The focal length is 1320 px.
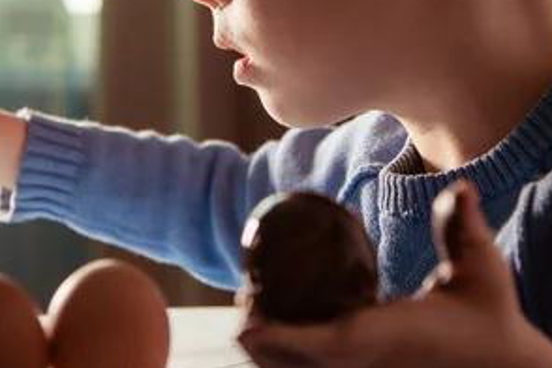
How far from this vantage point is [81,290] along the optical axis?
1.95 feet

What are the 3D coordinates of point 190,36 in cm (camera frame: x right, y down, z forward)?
(-13, -22, 198)

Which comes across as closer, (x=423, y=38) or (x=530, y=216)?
(x=530, y=216)

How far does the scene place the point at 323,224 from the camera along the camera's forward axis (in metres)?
0.53

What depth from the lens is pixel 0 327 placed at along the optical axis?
0.56 meters

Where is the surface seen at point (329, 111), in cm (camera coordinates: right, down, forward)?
(4, -5, 92)

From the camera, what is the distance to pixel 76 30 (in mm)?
1985

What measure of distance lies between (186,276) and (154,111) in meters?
0.25

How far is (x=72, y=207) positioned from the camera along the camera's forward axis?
3.83 ft

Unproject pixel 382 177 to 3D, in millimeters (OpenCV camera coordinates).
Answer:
(78, -5, 970)

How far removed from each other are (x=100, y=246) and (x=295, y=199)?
1481 millimetres

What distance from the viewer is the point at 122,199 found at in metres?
1.19

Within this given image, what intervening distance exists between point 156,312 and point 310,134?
0.61 m

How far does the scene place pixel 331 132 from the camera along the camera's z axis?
1.19m

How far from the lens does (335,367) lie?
492mm

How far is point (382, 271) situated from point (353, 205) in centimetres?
11

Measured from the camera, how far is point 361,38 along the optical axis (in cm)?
88

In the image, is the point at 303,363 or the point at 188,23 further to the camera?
the point at 188,23

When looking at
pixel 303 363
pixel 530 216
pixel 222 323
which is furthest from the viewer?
pixel 222 323

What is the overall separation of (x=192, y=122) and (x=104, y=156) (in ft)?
2.66

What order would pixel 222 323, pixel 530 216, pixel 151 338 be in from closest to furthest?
pixel 151 338, pixel 530 216, pixel 222 323

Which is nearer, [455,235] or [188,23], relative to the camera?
[455,235]

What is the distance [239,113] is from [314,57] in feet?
3.63
